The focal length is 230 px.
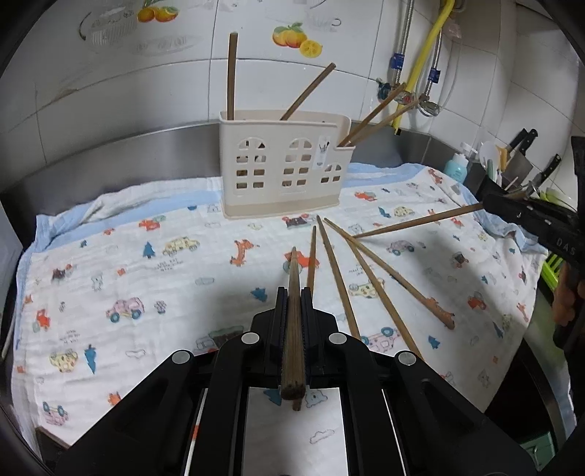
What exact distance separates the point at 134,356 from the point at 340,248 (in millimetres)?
277

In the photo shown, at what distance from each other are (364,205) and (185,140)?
324 millimetres

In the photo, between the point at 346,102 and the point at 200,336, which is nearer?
the point at 200,336

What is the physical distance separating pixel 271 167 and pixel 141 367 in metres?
0.271

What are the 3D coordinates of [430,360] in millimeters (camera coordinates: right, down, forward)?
(149, 135, 186)

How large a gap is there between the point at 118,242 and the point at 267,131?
251 millimetres

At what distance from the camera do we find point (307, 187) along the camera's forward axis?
12.72 inches

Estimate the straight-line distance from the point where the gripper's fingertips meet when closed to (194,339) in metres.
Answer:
0.123

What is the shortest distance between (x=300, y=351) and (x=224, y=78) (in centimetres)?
38.4

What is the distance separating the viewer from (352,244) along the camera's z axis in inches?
11.95

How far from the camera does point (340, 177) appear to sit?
0.340m

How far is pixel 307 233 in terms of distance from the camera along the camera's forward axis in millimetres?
312

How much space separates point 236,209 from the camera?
309mm

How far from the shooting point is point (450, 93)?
0.456 m

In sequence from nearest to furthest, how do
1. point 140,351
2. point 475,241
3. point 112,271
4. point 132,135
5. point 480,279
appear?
point 140,351 < point 112,271 < point 132,135 < point 480,279 < point 475,241

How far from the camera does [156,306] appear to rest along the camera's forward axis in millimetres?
195

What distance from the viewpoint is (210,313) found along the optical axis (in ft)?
0.670

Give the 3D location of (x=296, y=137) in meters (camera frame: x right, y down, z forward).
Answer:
(0.002, -0.121, 0.257)

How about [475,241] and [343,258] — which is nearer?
[343,258]

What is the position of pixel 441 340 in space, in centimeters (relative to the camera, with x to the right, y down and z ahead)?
(17.4, 12.3, 20.4)

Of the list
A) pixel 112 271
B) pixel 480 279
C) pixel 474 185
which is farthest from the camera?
pixel 474 185

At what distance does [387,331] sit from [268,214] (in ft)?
0.739

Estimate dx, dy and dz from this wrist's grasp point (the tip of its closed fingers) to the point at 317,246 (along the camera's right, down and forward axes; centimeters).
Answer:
(3.0, -2.1, 16.5)

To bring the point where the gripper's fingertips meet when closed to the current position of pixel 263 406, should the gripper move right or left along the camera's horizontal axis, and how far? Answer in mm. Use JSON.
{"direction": "left", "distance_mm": 26}

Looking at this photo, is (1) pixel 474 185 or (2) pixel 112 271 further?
(1) pixel 474 185

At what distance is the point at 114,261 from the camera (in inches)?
8.71

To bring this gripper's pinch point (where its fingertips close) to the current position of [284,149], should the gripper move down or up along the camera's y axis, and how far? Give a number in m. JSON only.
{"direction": "up", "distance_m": 0.143}
